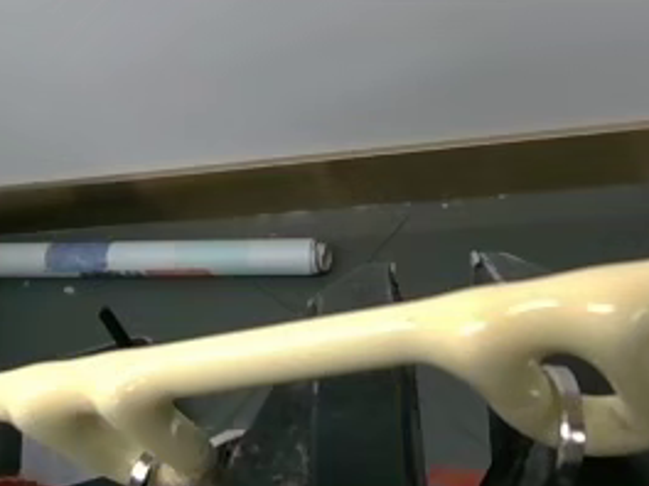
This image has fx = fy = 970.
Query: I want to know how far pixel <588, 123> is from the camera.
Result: 982 millimetres
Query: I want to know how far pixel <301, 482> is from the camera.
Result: 66 millimetres
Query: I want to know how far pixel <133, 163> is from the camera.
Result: 1134 millimetres
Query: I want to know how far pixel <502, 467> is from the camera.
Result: 77 millimetres
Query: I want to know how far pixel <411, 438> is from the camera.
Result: 69 millimetres
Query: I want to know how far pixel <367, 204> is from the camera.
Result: 1123 millimetres
